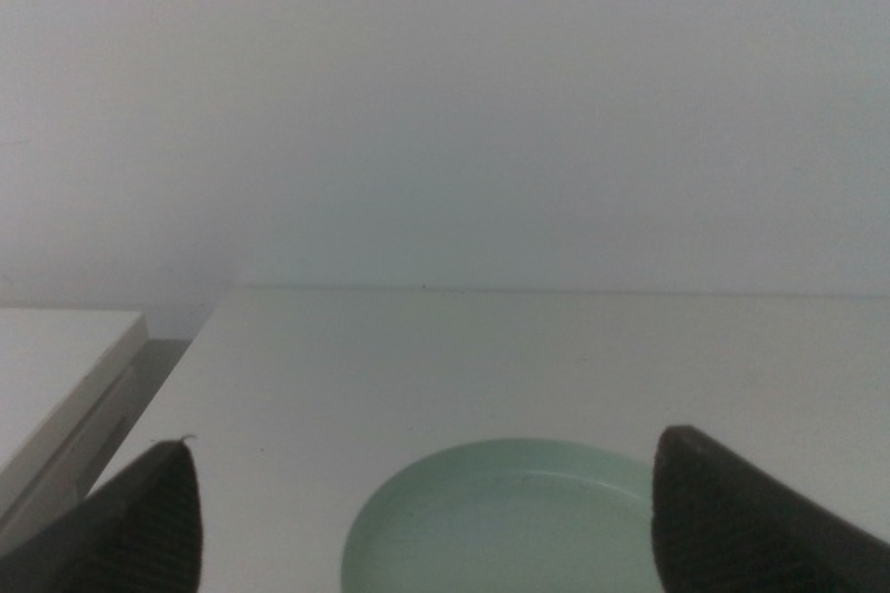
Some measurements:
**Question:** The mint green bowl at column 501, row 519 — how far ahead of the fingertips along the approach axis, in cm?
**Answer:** 21.6cm.

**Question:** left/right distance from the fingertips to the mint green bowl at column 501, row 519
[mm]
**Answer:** Right 48mm.

